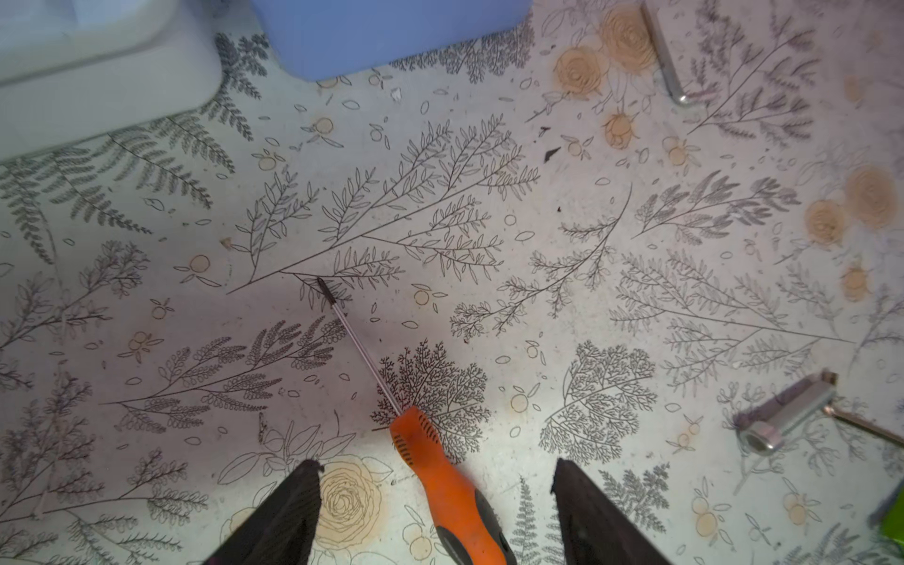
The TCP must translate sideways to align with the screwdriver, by 0.014 m to the right.
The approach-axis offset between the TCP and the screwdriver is 0.021 m.
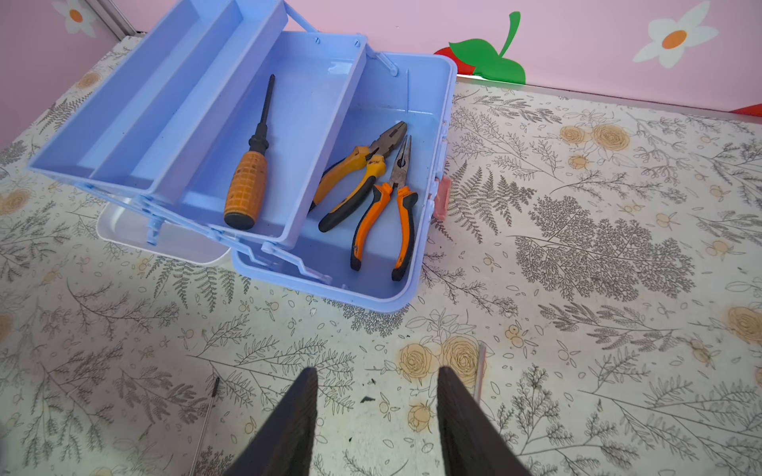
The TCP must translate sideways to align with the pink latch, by 0.075 m to the right.
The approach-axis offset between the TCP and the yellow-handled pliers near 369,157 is 0.259 m.
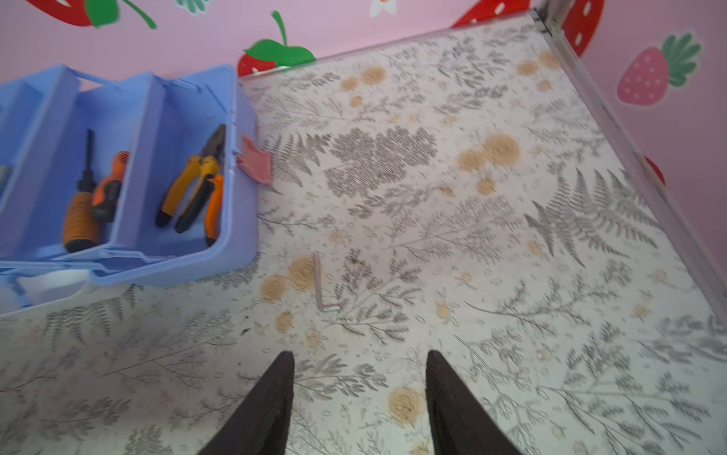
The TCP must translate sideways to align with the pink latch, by 0.135 m to the left.
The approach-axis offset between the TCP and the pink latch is 0.283 m.
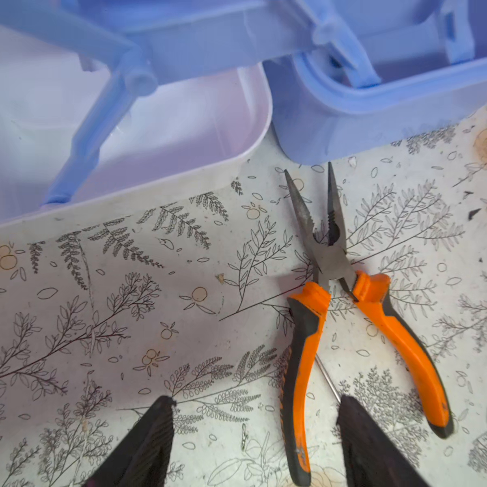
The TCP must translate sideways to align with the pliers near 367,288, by 0.063 m to the right.
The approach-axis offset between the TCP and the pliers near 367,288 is 0.066 m.
